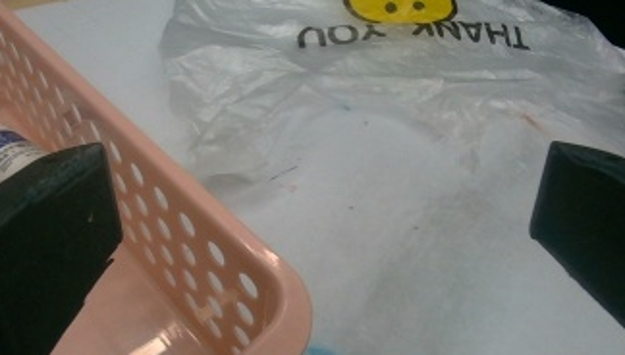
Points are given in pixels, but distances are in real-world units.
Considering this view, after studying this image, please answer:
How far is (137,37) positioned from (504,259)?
0.32 m

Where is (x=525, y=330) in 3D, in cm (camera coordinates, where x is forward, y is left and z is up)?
(20.2, -10.3, -7.4)

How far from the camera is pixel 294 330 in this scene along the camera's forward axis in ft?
0.33

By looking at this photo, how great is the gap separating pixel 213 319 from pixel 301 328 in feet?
0.22

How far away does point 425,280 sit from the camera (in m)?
0.21

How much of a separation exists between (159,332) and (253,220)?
0.246 feet

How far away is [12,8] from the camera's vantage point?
0.38 metres

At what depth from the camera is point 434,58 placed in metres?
0.38

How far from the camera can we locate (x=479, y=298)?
21.2 cm

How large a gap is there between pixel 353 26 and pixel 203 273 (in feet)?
1.05

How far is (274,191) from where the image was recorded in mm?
245

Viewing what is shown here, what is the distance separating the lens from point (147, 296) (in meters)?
0.19

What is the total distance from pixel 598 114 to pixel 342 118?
0.733 feet

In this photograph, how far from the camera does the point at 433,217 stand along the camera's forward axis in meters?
0.25

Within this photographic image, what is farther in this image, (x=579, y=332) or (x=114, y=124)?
(x=579, y=332)

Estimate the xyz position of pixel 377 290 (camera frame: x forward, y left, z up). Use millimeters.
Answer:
(207, -32, -56)

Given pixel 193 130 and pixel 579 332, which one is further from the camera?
pixel 193 130

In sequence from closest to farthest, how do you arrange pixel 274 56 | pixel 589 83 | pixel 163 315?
pixel 163 315
pixel 274 56
pixel 589 83

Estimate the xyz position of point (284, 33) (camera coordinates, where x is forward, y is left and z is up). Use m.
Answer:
(0.373, 0.025, 0.128)

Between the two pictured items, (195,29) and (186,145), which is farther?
(195,29)

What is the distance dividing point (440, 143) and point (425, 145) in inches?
0.49

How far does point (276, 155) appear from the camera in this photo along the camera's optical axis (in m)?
0.27

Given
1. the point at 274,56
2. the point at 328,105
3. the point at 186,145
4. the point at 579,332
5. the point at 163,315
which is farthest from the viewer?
the point at 274,56
